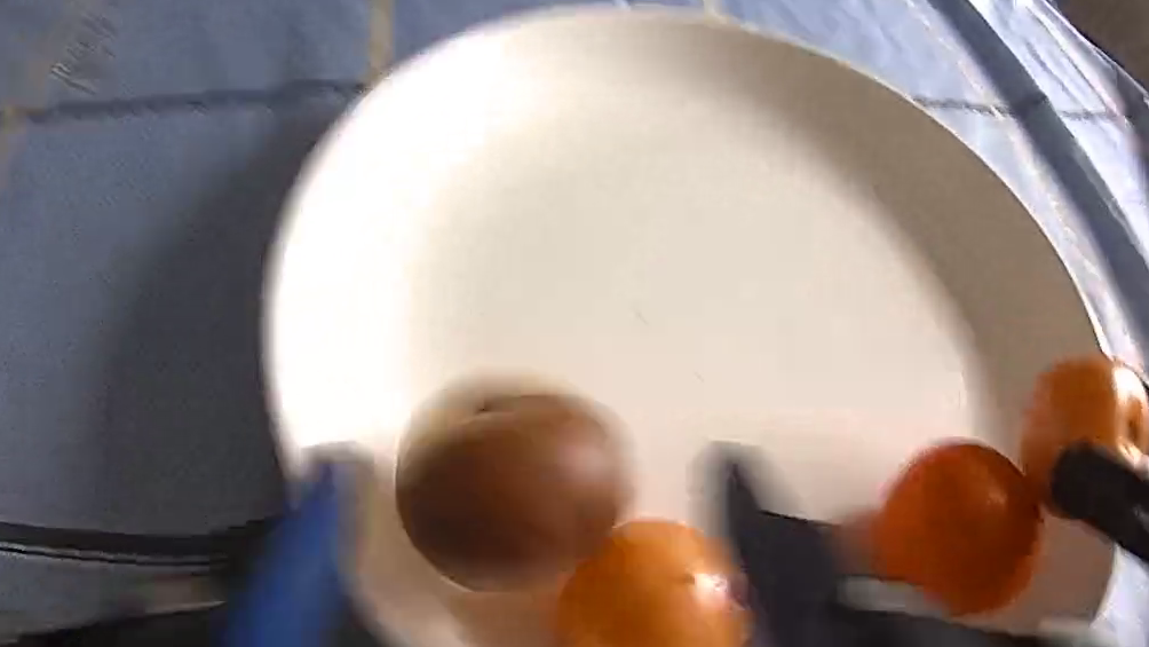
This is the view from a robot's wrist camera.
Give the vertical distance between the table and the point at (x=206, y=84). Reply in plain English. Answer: Its height is 0.000 metres.
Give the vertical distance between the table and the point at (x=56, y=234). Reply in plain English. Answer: It's 0.000 metres up.
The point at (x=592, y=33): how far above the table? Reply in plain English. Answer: It's 0.031 metres up.
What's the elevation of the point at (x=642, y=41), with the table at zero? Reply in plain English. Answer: Its height is 0.029 metres.
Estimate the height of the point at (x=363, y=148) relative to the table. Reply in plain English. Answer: Its height is 0.035 metres.
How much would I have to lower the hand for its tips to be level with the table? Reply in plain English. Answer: The drop is 0.045 metres.
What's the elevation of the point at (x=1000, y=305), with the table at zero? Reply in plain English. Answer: It's 0.015 metres up.
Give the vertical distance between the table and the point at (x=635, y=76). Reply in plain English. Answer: It's 0.020 metres up.
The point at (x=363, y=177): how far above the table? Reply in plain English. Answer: Its height is 0.031 metres.
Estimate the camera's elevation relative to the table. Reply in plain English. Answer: The camera is at 0.171 metres.
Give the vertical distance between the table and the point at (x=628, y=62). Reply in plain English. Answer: It's 0.023 metres up.
